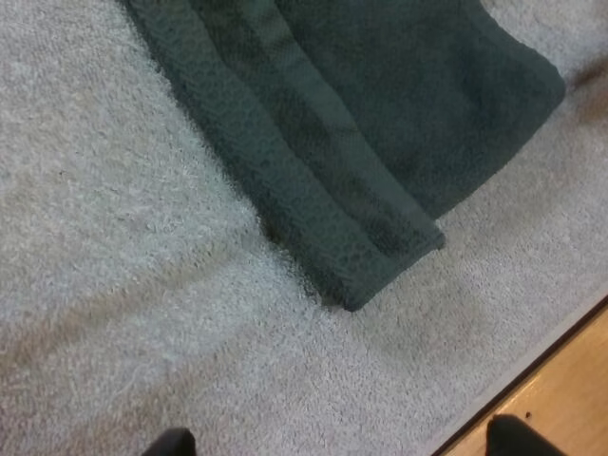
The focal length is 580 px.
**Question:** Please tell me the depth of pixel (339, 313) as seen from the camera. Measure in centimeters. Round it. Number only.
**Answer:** 30

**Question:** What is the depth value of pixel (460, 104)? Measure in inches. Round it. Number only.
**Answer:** 13

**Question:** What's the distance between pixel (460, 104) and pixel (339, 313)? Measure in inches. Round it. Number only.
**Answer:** 5

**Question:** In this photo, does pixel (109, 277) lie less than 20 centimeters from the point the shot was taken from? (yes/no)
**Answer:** No.

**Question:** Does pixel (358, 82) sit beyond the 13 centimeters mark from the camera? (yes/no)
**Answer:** Yes.

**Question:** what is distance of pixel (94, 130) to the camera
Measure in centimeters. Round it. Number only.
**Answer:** 27

